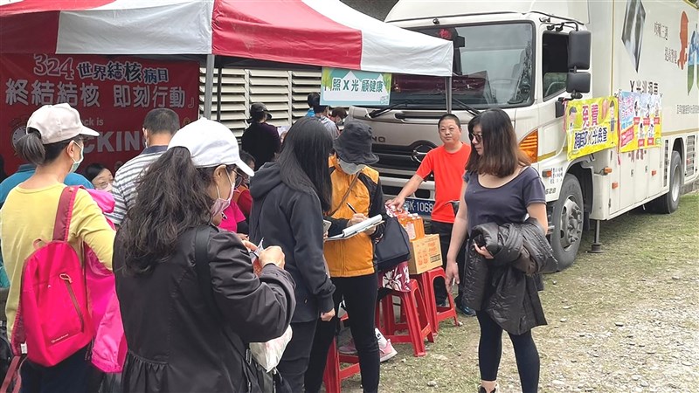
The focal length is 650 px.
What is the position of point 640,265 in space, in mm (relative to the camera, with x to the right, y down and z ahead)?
(3067, 731, 6852)

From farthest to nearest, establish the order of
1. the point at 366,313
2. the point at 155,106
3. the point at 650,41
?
the point at 650,41 > the point at 155,106 > the point at 366,313

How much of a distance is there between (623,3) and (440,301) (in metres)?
4.21

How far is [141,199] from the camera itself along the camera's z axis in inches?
68.4

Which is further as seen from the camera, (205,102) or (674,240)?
(674,240)

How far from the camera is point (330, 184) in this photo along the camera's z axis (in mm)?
2934

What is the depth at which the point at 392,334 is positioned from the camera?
4.67 metres

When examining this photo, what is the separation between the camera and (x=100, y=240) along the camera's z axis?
7.73 ft

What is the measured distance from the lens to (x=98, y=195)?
8.98ft

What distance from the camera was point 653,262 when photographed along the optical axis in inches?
275

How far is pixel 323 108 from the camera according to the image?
8.18 metres

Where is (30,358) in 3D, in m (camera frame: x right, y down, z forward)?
(-1.19, 0.60, 2.43)

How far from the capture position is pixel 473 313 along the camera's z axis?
5324 millimetres

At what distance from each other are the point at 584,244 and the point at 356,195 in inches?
206

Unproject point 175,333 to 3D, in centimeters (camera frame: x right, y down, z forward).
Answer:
(-47, 37, 174)

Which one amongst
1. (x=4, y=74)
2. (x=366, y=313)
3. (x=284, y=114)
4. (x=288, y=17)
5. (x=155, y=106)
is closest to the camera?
(x=366, y=313)

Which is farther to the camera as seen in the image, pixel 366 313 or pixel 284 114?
pixel 284 114

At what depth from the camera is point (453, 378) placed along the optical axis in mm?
4141

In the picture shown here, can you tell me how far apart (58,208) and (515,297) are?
210 cm

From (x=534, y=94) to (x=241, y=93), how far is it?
17.6 feet

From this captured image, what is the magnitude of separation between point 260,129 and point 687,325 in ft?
15.6

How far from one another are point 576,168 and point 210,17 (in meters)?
4.84
